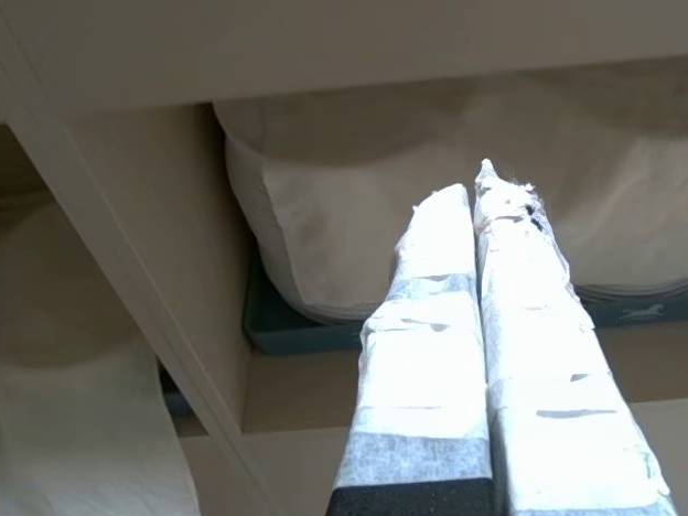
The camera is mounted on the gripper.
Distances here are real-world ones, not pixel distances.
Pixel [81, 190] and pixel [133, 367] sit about twenty-eight centimetres from each other.
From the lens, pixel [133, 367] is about sixty-nine centimetres away.
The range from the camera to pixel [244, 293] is seventy-five centimetres.
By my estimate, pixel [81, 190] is forty-six centimetres from the camera.
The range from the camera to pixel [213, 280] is sixty-six centimetres.
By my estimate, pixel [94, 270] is seventy-seven centimetres from the camera.
